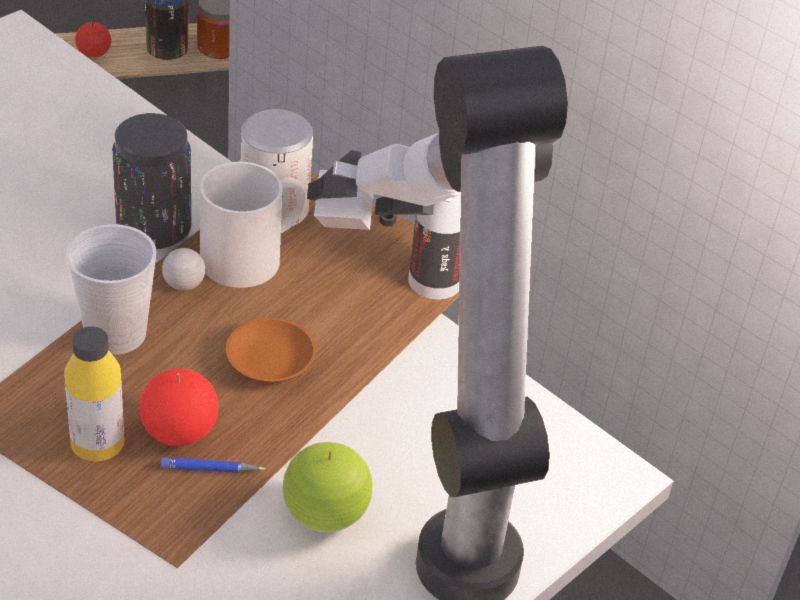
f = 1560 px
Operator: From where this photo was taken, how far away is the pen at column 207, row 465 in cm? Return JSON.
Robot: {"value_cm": 140}
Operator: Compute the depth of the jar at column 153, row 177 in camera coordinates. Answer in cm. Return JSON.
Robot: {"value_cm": 155}
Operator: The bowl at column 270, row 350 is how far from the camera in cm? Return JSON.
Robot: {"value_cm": 152}
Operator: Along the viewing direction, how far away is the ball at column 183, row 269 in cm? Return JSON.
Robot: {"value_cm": 155}
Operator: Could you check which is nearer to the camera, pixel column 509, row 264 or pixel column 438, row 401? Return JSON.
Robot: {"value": "pixel column 509, row 264"}
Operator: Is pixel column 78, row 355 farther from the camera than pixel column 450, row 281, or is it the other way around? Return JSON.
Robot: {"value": "pixel column 450, row 281"}
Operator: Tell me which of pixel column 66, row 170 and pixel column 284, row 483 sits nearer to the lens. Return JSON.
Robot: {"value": "pixel column 284, row 483"}
